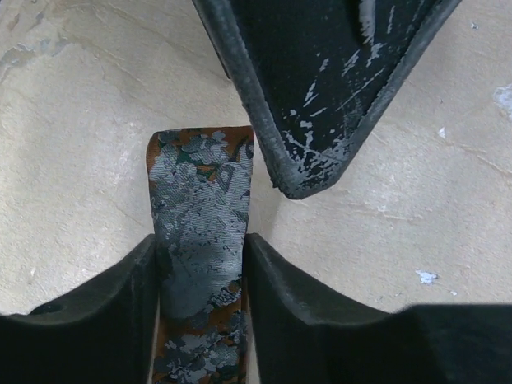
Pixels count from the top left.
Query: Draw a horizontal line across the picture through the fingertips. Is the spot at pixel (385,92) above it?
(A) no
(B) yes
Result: (B) yes
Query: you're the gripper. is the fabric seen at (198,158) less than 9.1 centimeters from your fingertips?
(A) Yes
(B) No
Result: (A) Yes
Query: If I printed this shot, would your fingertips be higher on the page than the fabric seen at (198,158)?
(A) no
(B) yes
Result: (A) no
